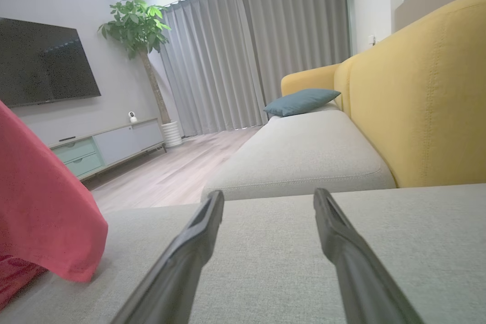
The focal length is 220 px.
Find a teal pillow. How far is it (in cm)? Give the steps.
Position in the image: (300, 102)
Endpoints: (269, 113), (334, 90)
Apparent size = sqrt((334 - 269)^2 + (113 - 90)^2) = 69 px
Actual size: about 51.8 cm
Distance = focal length * actual size / apparent size = 220 * 51.8 / 69 = 165.2 cm
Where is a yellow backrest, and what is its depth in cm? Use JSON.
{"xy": [449, 100], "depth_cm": 40.4}
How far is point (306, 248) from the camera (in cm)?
27.1
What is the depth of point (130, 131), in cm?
257.1
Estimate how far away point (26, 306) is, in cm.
28.1
